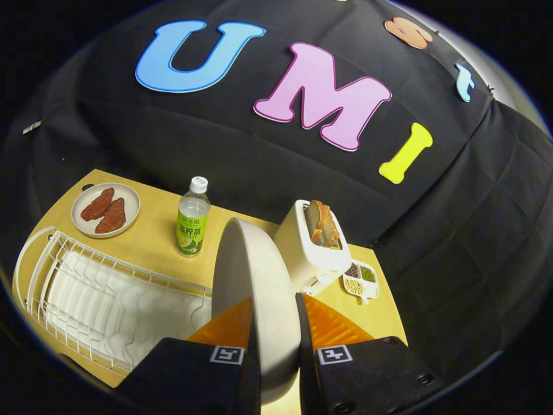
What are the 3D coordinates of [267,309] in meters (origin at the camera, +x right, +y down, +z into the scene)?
(-0.005, 0.060, 0.090)

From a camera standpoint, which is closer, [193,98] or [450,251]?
[193,98]

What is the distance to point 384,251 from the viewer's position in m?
0.994

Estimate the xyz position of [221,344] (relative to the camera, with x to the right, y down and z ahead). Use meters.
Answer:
(-0.027, 0.073, 0.069)

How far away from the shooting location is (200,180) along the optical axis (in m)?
0.310

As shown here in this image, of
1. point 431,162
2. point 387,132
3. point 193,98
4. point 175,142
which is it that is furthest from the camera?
point 431,162

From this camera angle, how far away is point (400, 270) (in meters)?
0.898

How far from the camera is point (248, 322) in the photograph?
9.1 centimetres

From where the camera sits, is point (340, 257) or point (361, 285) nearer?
point (340, 257)

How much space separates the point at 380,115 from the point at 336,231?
46.5 centimetres

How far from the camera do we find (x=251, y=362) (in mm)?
58

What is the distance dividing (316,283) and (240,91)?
559mm

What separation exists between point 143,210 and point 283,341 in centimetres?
51.0

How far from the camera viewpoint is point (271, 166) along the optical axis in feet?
1.958

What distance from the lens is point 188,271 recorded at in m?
0.370

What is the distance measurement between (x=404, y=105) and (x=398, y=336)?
85.8 centimetres

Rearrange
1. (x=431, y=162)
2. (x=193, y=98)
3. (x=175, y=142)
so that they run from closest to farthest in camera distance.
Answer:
(x=193, y=98) < (x=175, y=142) < (x=431, y=162)

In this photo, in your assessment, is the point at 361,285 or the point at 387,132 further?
the point at 387,132

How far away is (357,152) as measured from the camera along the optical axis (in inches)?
23.71

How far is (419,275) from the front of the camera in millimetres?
791

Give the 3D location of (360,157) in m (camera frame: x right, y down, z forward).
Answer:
(0.284, -0.200, 0.615)

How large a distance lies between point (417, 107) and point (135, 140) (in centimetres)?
94.6

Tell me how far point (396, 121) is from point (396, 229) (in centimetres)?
68.7
